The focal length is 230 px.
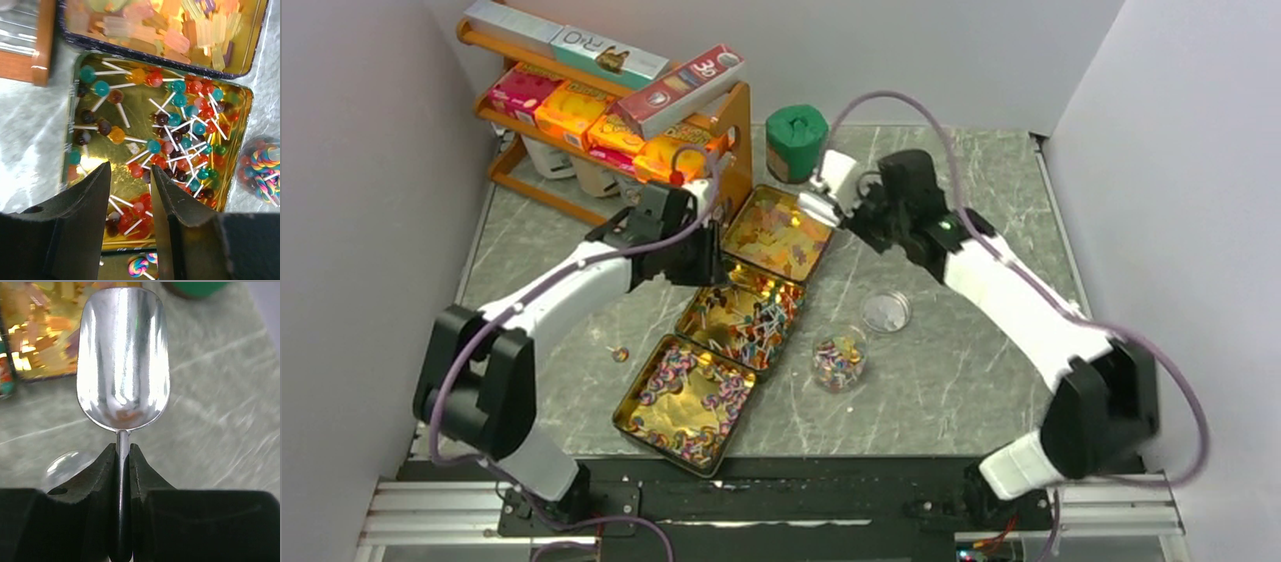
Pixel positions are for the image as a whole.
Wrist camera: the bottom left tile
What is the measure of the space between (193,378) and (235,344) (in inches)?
4.54

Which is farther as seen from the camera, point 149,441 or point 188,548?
point 149,441

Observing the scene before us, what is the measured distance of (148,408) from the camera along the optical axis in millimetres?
132

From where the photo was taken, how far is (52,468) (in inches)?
12.14

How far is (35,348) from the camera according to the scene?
280mm

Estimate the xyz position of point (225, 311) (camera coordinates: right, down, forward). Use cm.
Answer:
(15.4, -20.0, 41.7)

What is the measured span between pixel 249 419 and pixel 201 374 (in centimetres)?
14.4

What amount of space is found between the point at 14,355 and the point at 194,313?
29.2 centimetres

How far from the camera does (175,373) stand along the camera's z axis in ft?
1.253

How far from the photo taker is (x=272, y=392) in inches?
18.95

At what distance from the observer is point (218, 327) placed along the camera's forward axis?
16.26 inches

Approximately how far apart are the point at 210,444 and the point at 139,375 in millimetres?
324

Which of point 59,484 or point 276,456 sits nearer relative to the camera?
point 59,484

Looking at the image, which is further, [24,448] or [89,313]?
[24,448]

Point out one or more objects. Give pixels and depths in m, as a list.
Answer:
- empty metal scoop (123,358): 0.130 m

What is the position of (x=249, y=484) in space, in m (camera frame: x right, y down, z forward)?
(0.221, 0.126, 0.470)

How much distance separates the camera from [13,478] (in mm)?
290

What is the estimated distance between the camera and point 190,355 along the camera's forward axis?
39.2 centimetres
